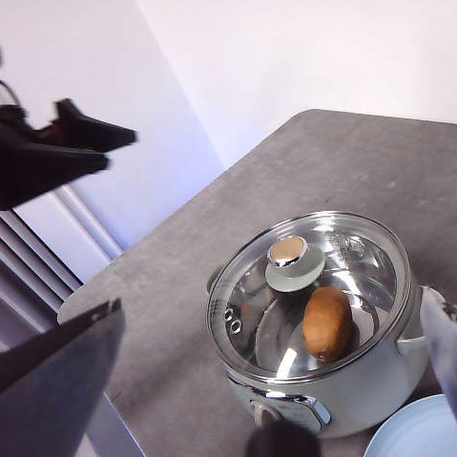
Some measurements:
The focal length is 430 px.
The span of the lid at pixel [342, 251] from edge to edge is 9 in.
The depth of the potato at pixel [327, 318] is 19 in.
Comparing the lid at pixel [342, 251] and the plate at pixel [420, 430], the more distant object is the lid.
